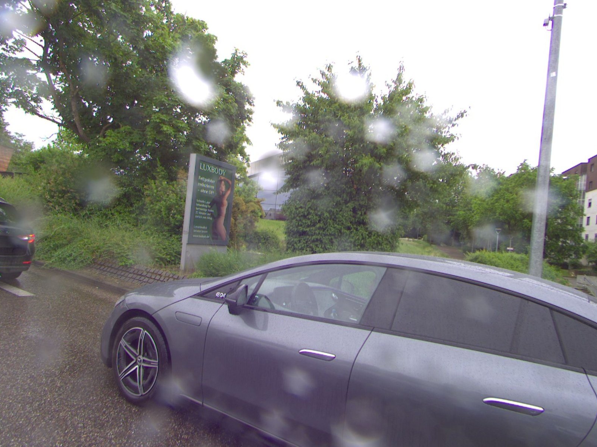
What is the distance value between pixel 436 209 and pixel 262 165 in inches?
2128

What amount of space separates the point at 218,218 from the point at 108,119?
5917 millimetres

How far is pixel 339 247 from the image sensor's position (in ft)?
23.9

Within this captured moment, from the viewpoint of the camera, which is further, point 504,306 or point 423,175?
point 423,175

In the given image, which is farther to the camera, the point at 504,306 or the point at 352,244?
the point at 352,244

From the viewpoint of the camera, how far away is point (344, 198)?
7477 millimetres

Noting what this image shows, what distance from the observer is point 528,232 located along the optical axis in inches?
1508

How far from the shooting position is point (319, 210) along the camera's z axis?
741 cm

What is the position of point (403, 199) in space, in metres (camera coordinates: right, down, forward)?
(2.23, -0.49, 7.93)

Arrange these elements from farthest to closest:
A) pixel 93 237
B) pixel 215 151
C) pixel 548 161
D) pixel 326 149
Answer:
pixel 215 151, pixel 93 237, pixel 326 149, pixel 548 161

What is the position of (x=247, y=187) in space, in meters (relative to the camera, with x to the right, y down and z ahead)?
(-3.31, -2.24, 23.71)

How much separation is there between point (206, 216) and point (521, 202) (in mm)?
37268

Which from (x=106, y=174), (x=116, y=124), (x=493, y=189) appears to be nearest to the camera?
(x=106, y=174)

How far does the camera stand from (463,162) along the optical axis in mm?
7488

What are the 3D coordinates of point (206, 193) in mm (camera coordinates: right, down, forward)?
(-2124, -672, 8423)

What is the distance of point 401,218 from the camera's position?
8.29 m

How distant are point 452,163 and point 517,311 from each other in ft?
19.6

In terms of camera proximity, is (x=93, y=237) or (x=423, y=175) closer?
(x=423, y=175)

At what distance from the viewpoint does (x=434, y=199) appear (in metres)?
7.46

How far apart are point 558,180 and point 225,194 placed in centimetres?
4185

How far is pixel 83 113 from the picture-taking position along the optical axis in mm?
12422

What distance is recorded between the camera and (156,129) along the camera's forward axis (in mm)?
10110

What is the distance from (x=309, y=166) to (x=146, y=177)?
6140 millimetres
